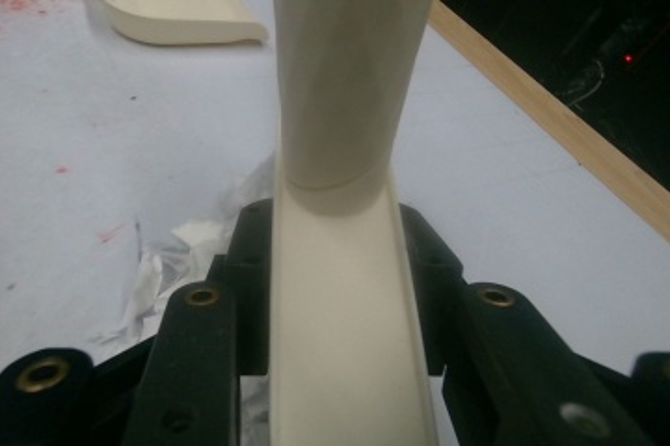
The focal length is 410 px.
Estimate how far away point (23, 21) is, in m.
0.245
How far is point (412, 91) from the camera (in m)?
0.290
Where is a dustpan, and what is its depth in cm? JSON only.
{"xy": [159, 23], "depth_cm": 24.6}
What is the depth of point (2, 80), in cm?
21.0
